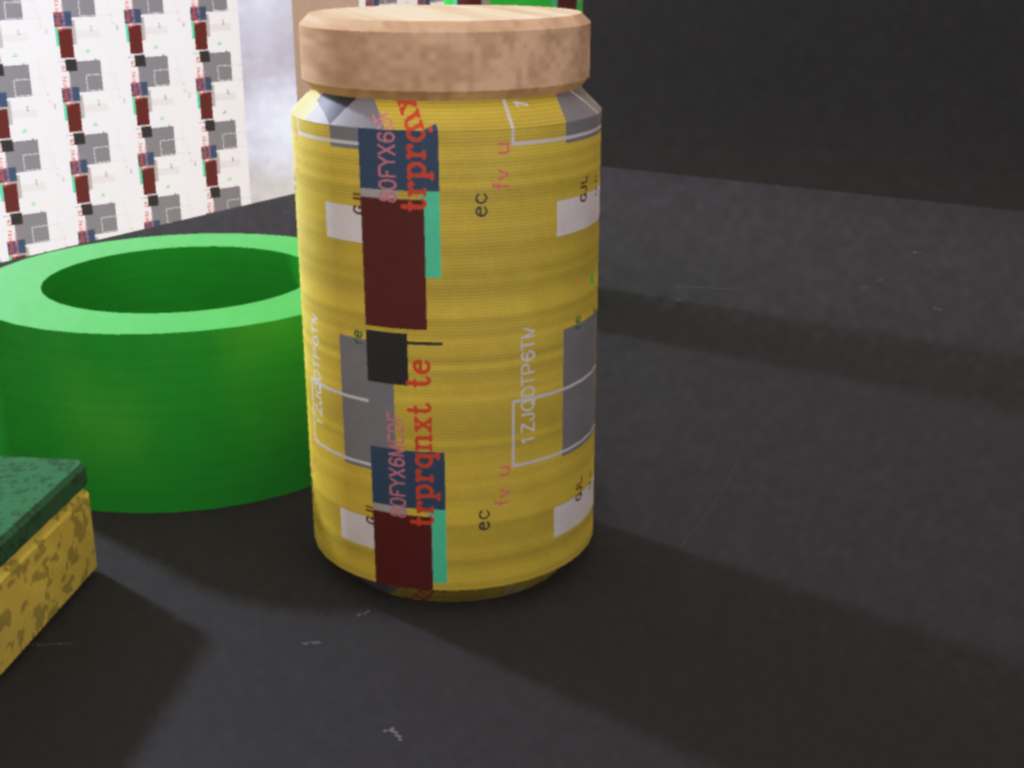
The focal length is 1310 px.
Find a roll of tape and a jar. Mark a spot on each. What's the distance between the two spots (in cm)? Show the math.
Roll of tape: at (160, 374), depth ≈ 32.3 cm
Jar: at (449, 292), depth ≈ 26.1 cm
Offset across the image ≈ 7.6 cm
Depth offset = 32.3 − 26.1 = 6.2 cm
Total distance = √(offset across the image² + depth offset²) = √(7.6² + 6.2²) = 9.8 cm
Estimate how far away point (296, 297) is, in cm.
35.1
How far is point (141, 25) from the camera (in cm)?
326.3
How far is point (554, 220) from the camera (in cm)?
26.5
